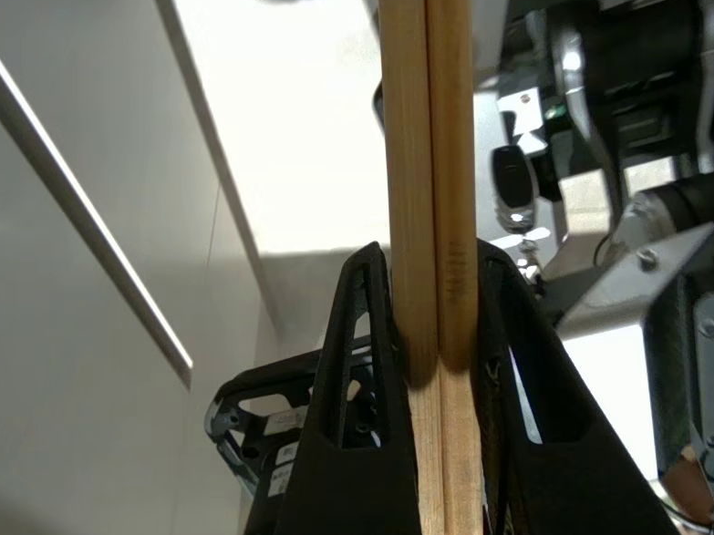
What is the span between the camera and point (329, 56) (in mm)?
911

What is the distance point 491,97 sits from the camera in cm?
67.0

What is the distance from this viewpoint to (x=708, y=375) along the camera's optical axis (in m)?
0.33

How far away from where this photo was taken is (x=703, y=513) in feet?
1.30

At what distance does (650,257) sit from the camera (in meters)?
0.34

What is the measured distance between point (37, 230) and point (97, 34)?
0.23m

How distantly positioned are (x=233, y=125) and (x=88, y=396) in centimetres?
62.9

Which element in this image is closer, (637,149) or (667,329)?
(667,329)

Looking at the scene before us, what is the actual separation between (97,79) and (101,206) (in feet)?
0.38

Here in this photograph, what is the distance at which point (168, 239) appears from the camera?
0.72 meters

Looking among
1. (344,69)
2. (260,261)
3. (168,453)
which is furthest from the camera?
(260,261)

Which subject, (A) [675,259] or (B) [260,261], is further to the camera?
(B) [260,261]

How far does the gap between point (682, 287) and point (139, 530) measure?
0.49 metres

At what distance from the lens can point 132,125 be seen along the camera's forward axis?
630mm

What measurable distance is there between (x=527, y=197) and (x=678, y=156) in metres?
0.43

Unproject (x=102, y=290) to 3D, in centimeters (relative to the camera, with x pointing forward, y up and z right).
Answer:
(51.9, -2.0, -22.1)

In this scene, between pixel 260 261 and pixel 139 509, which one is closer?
pixel 139 509

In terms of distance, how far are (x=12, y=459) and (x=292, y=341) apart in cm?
111.2

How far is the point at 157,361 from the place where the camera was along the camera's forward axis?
63.4 centimetres

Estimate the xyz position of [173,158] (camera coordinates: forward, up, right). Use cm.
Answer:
(76.9, 13.9, -23.5)

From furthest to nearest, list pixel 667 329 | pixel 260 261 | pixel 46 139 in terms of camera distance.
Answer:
pixel 260 261
pixel 46 139
pixel 667 329

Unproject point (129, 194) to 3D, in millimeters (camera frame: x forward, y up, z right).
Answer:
(607, 73, -229)

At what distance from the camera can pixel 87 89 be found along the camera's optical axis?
523mm
